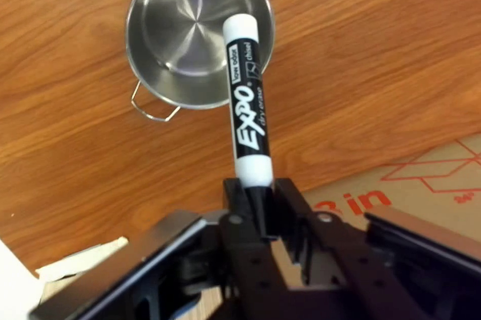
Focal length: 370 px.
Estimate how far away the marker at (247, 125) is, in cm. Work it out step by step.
Actual size ≈ 1.6 cm
Opposite edges: (232, 127), (266, 123)
Size in pixels = √((266 - 232)² + (127 - 123)²) = 34 px
Distance = focal length × actual size / size in pixels = 370 × 1.6 / 34 = 17.4 cm
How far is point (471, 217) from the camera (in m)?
0.285
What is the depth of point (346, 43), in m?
0.300
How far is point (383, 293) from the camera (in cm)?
8.3
